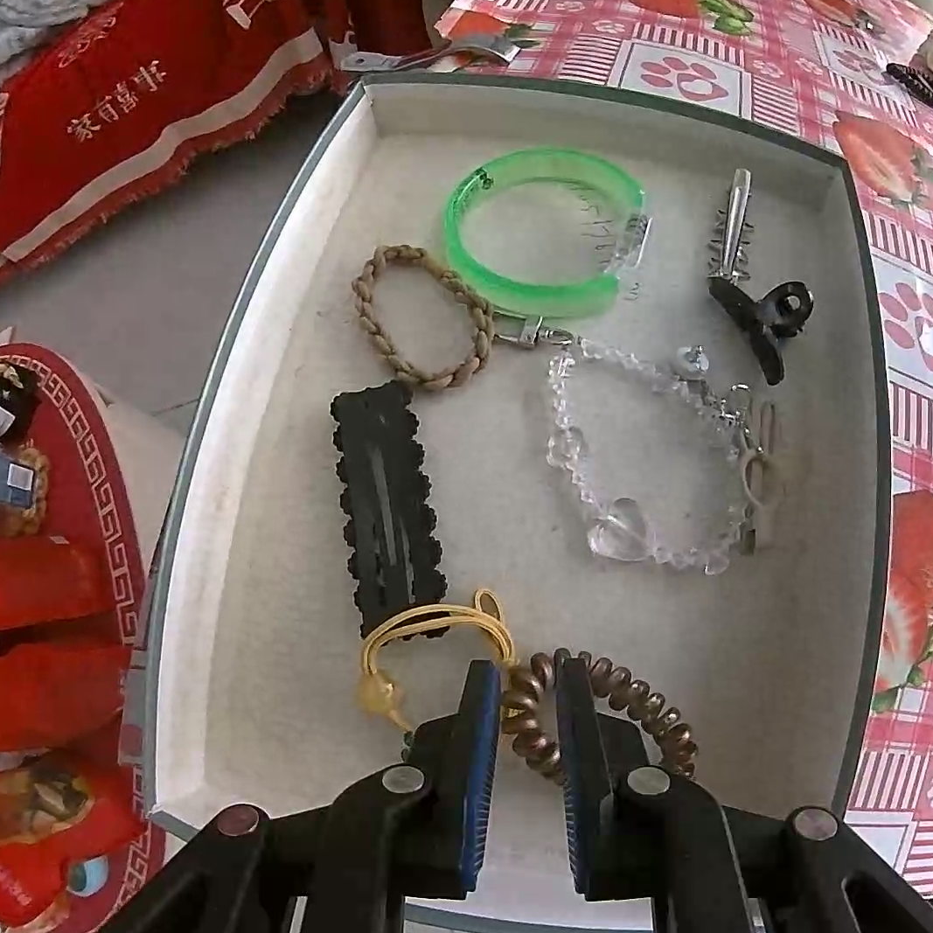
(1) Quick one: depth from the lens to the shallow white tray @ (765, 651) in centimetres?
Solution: About 16.0 centimetres.
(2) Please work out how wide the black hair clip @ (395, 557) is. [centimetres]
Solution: The black hair clip @ (395, 557): about 2.6 centimetres.
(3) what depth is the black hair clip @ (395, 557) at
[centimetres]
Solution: Approximately 15.6 centimetres.
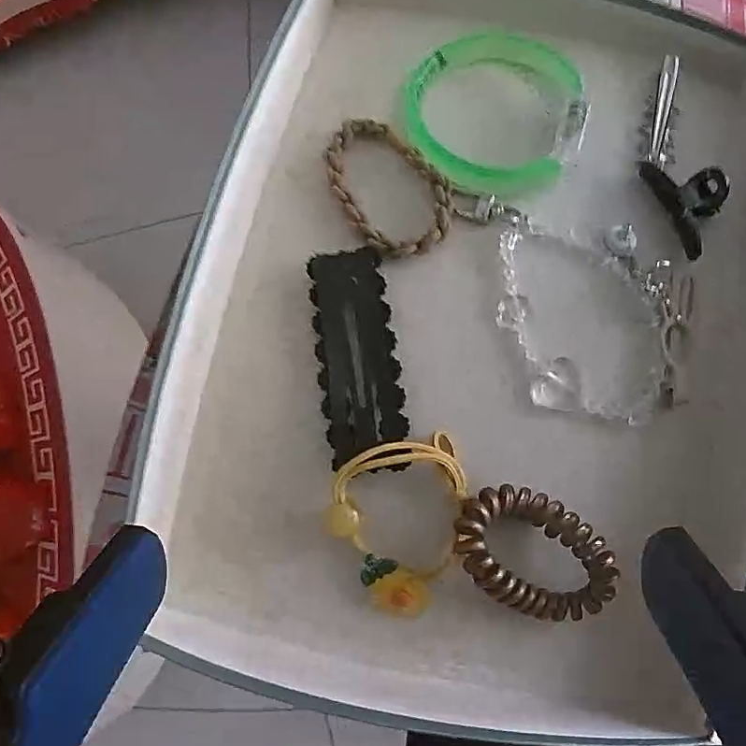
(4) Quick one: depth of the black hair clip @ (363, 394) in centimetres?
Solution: About 19.8 centimetres.
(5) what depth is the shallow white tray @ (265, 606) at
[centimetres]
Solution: Approximately 19.2 centimetres.
